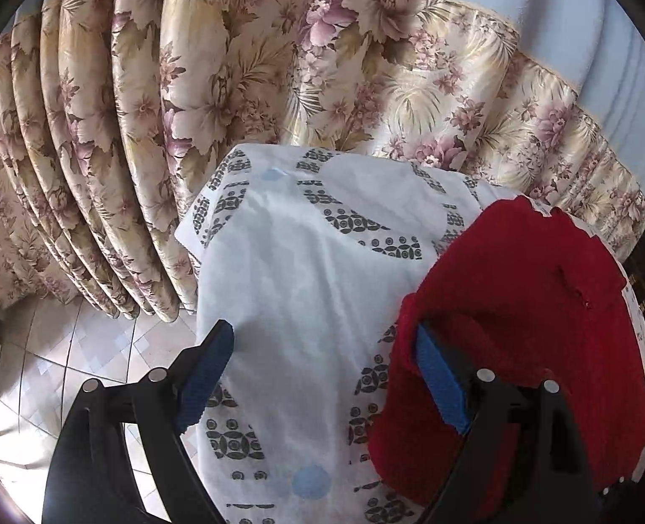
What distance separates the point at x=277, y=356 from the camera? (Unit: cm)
about 11.8 cm

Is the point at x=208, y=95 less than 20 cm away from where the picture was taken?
no

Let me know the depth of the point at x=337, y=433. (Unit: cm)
about 10.1 cm

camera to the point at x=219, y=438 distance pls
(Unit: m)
about 0.088 m

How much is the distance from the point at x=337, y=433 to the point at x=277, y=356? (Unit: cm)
about 4.7 cm

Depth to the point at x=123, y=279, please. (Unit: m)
about 0.538 m

